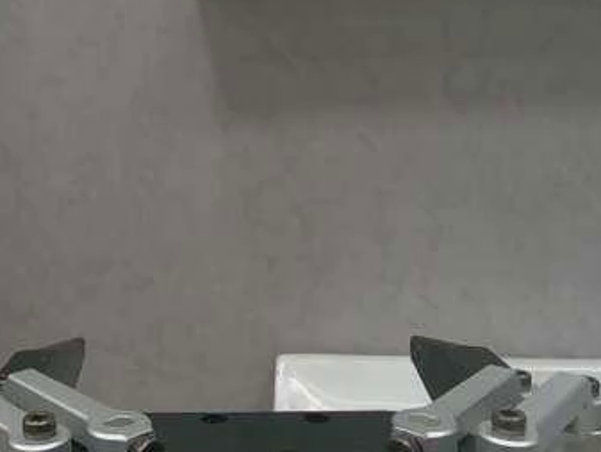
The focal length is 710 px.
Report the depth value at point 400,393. 0.688 m
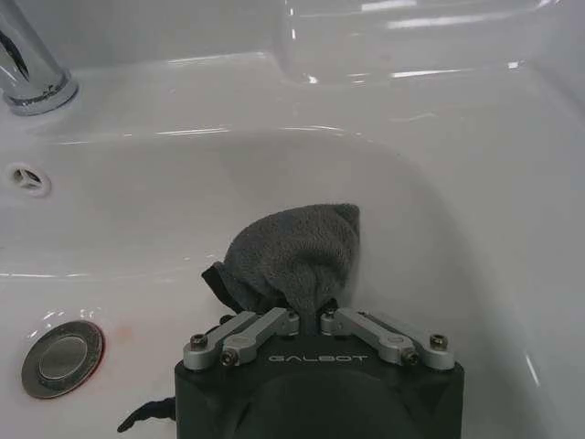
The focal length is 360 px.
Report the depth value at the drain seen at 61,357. 0.275 m
